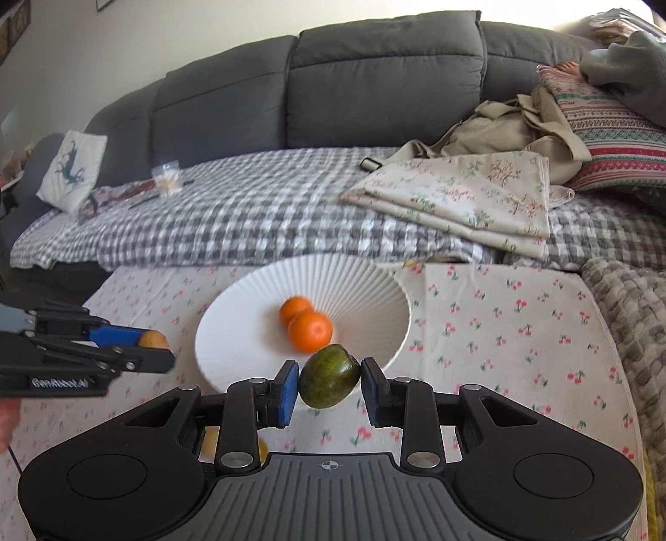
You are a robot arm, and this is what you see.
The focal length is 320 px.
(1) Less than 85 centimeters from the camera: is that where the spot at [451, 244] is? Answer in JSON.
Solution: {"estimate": true}
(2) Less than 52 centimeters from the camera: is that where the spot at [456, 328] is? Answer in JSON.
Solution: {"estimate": true}
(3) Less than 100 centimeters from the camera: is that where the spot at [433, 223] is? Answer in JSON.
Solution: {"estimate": true}
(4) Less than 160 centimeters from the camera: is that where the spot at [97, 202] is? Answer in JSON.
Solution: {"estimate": true}
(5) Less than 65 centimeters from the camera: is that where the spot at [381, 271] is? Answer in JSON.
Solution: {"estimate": true}
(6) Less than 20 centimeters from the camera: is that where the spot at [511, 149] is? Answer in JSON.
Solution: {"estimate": false}
